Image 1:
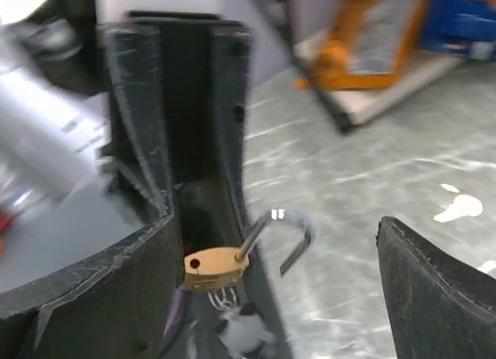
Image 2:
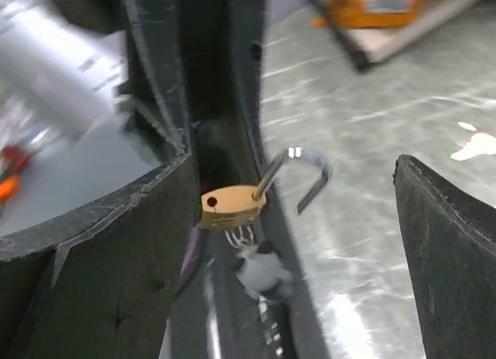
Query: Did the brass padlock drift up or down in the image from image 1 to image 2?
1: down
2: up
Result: 2
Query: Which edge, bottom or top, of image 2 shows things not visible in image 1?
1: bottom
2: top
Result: 1
